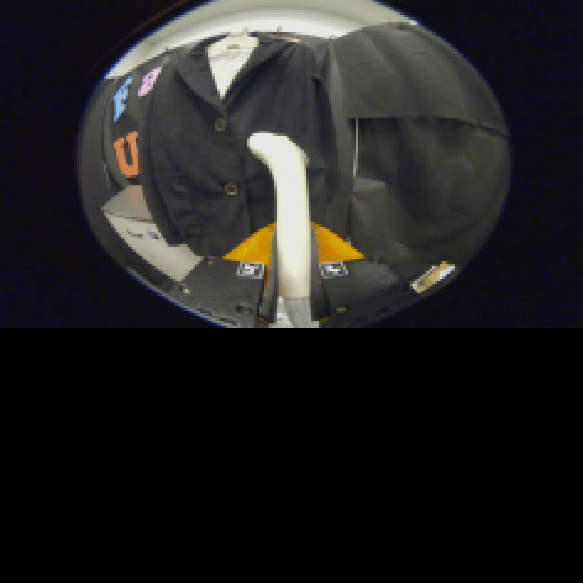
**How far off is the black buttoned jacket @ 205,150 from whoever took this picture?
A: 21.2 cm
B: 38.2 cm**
A

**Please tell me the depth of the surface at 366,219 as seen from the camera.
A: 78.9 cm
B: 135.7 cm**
A

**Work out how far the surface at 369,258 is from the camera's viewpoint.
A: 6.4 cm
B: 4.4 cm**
A

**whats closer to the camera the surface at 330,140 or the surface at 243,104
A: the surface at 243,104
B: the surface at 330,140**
A

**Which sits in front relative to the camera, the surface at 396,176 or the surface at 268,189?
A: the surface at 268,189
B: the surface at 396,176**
A

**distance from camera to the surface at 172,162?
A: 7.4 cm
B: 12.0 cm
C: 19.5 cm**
C

